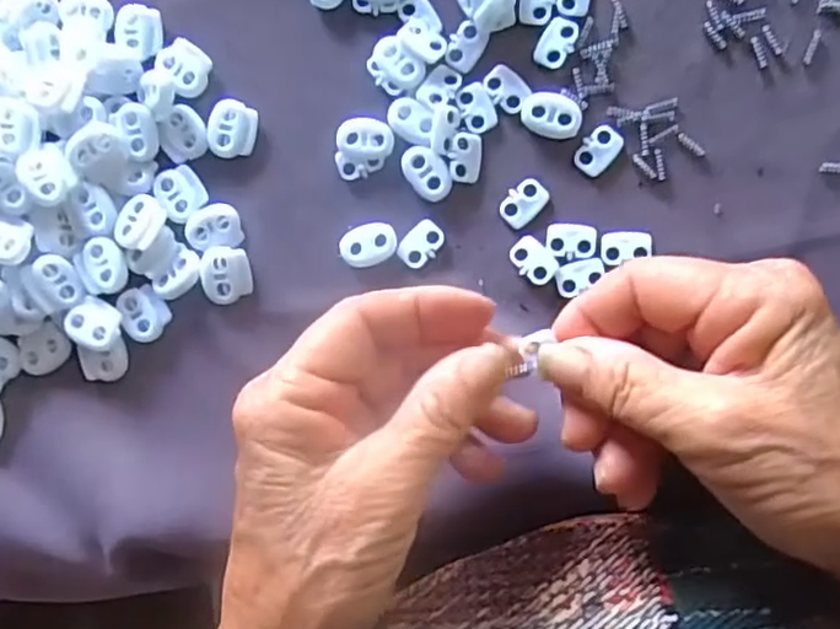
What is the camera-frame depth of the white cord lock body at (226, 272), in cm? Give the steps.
Edge pixels: (225, 246), (225, 305)
Actual size across the view: about 2.3 cm
Size in the image = 305 - 246 = 59 px
Focal length: about 750 px
Depth = focal length * actual size / size in the image = 750 * 2.3 / 59 = 29.2 cm
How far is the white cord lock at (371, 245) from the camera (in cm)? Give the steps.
Edge pixels: (338, 245), (397, 245)
Actual size across the view: about 2.3 cm
Size in the image = 397 - 338 = 59 px
Depth = focal length * actual size / size in the image = 750 * 2.3 / 59 = 29.2 cm
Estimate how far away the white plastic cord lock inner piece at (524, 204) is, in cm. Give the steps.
Edge pixels: (541, 184), (504, 221)
Actual size across the view: about 2.0 cm
Size in the image = sqrt((541 - 504)^2 + (221 - 184)^2) = 52 px
Depth = focal length * actual size / size in the image = 750 * 2.0 / 52 = 28.8 cm
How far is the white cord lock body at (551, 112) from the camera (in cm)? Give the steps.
Edge pixels: (520, 115), (582, 115)
Actual size across the view: about 2.4 cm
Size in the image = 582 - 520 = 62 px
Depth = focal length * actual size / size in the image = 750 * 2.4 / 62 = 29.0 cm
